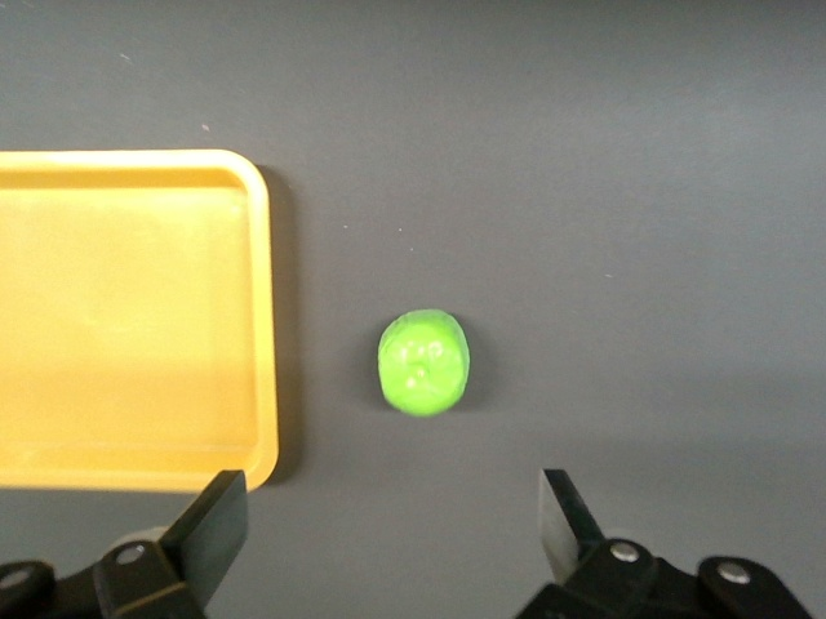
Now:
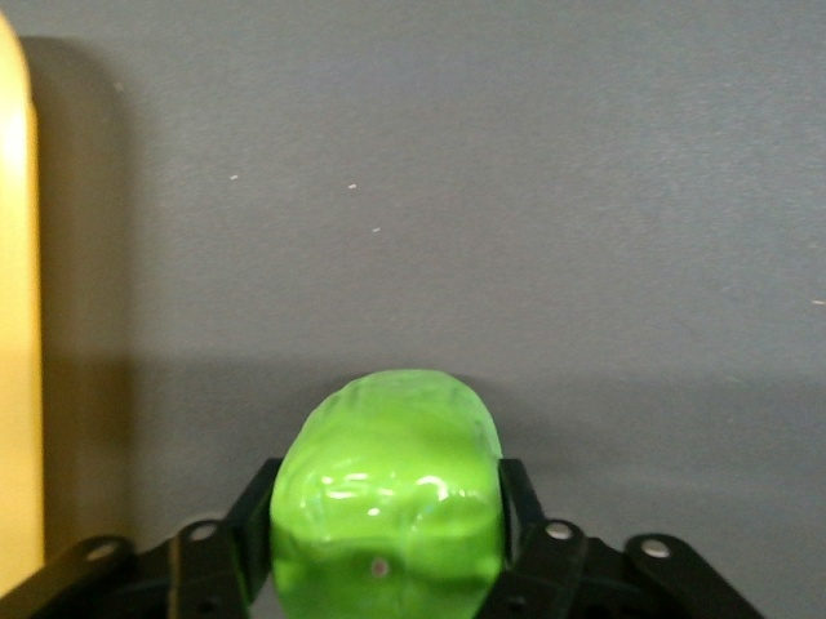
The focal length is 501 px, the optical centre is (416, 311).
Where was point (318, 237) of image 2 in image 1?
[381, 256]
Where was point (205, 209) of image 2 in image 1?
[328, 244]
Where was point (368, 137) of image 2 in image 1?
[402, 209]
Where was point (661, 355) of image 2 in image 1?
[538, 304]
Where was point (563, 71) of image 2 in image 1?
[490, 177]
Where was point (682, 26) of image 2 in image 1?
[542, 156]
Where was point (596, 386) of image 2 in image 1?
[510, 319]
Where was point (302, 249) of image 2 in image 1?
[374, 261]
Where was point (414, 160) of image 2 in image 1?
[424, 219]
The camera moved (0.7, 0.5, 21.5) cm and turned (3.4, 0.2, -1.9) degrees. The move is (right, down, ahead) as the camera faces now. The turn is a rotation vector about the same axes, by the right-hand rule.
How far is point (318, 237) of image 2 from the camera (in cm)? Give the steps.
Same point in image 1: (381, 256)
Lens distortion: small
With the camera's turn undone = (381, 256) rotated by (-3.4, -0.2, 1.9) degrees = (381, 285)
Shift in x = 381 - 318 = 63 px
Pixels from centre = 381 - 416 = -35 px
Depth = (focal length · move right - pixels from centre · move ahead) / shift = (501 · 0.7 - (-35) · 21.5) / 63 = (350.7 - (-752.5)) / 63 = 1103.2 / 63 = 17.5 cm
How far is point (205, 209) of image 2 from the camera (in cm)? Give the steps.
Same point in image 1: (328, 244)
Lens distortion: small
With the camera's turn undone = (328, 244) rotated by (-3.4, -0.2, 1.9) degrees = (329, 271)
Shift in x = 329 - 205 = 124 px
Pixels from centre = 329 - 416 = -87 px
Depth = (focal length · move right - pixels from centre · move ahead) / shift = (501 · 0.7 - (-87) · 21.5) / 124 = (350.7 - (-1870.5)) / 124 = 2221.2 / 124 = 17.9 cm
